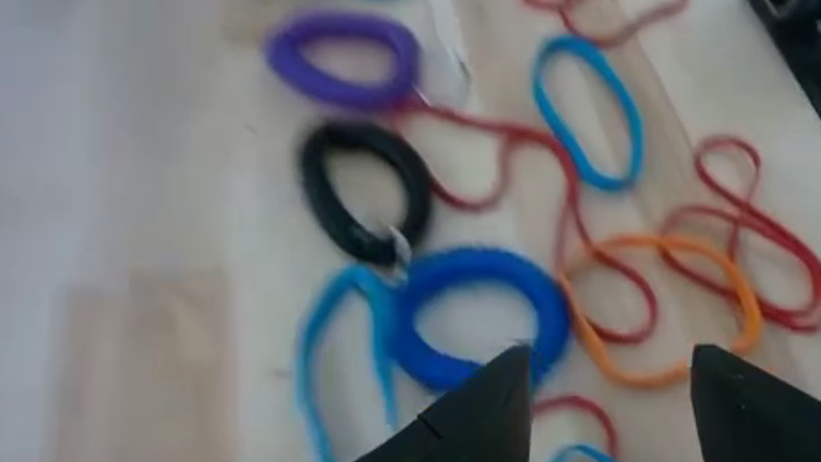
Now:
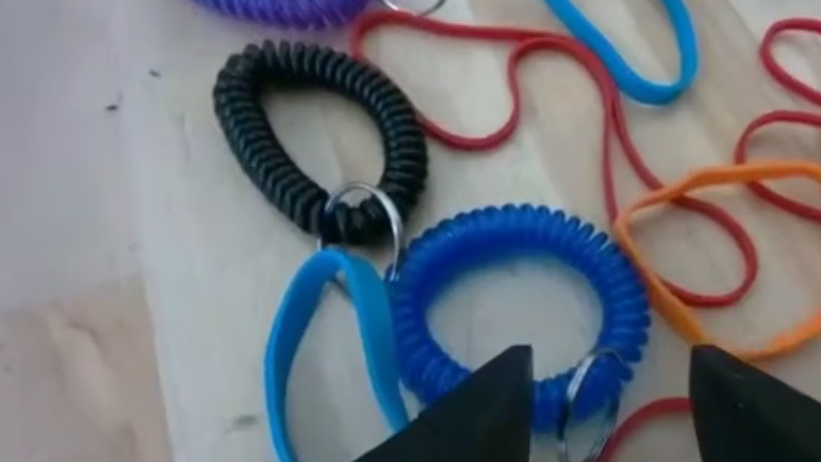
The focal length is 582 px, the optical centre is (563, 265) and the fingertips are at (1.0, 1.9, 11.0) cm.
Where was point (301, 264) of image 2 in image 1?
[337, 273]
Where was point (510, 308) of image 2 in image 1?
[472, 321]
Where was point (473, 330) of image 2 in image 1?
[445, 332]
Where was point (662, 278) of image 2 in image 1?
[585, 314]
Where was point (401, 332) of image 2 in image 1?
[398, 327]
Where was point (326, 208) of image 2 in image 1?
[360, 237]
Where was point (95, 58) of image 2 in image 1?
[217, 115]
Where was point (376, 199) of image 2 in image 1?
[394, 235]
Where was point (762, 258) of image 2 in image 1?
[663, 310]
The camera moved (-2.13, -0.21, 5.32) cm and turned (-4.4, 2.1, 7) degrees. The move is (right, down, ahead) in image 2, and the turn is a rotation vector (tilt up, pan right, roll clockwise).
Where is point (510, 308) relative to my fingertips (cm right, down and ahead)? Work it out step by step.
Match in image 1: (472, 321)
Lens distortion: small
Without the rotation = (472, 321) rotated by (4.4, -2.1, -7) degrees = (455, 288)
Parallax in x = 455 - 510 = -55 px
Pixels from centre = 455 - 563 = -108 px
Depth = (focal length · move right - pixels from centre · move ahead) / parallax = (582 · (-2.13) - (-108) · 5.32) / (-55) = (-1239.66 - (-574.56)) / (-55) = -665.1 / (-55) = 12.1 cm
Right of the camera = (x - centre x) · depth / focal length = (510 - 563) · 12.1 / 582 = -1.1 cm
Down from the camera = (y - centre y) · depth / focal length = (308 - 265) · 12.1 / 582 = 0.9 cm
From the fingertips = (right, down, depth) - fingertips = (-1.1, 0.9, 12.1) - (1.0, 1.9, 11.0) = (-2.1, -1.0, 1.1) cm
Between the fingers? maybe
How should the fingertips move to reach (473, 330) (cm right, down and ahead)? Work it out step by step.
Match in image 1: (445, 332)
Lens distortion: small
Without the rotation = (445, 332) rotated by (4.4, -2.1, -7) degrees = (430, 303)
Parallax in x = 430 - 473 = -43 px
Pixels from centre = 430 - 563 = -133 px
Depth = (focal length · move right - pixels from centre · move ahead) / parallax = (582 · (-2.13) - (-133) · 5.32) / (-43) = (-1239.66 - (-707.56)) / (-43) = -532.1 / (-43) = 12.4 cm
Right of the camera = (x - centre x) · depth / focal length = (473 - 563) · 12.4 / 582 = -1.9 cm
Down from the camera = (y - centre y) · depth / focal length = (330 - 265) · 12.4 / 582 = 1.4 cm
From the fingertips = (right, down, depth) - fingertips = (-1.9, 1.4, 12.4) - (1.0, 1.9, 11.0) = (-2.9, -0.5, 1.4) cm
Between the fingers? no
